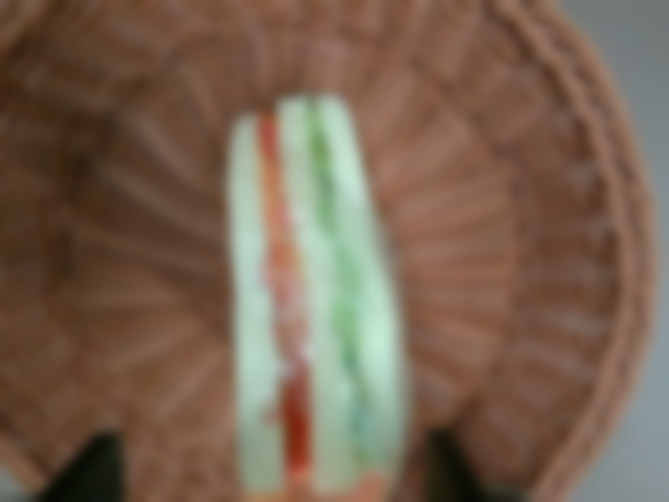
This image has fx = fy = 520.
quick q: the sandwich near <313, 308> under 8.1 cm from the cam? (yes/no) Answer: No.
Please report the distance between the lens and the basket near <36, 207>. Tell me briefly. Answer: About 24.1 cm.
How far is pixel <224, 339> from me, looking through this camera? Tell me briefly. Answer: The camera is 25.2 cm from pixel <224, 339>.
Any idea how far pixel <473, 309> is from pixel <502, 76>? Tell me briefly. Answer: I get 10.2 cm.
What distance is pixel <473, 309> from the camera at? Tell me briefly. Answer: 23.7 cm.
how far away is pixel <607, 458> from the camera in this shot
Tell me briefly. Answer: It's 26.1 cm away.
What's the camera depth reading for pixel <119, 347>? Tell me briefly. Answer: Approximately 25.9 cm.
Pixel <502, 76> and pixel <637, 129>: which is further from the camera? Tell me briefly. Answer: Pixel <637, 129> is deeper.
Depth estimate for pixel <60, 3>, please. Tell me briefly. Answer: Close to 19.6 cm.
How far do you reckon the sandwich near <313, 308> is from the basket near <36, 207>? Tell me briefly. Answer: approx 16.3 cm
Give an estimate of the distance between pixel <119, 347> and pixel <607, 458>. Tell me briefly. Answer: Around 25.8 cm, point to point.
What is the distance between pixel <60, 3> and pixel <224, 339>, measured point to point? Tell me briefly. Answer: Somewhere around 15.4 cm.
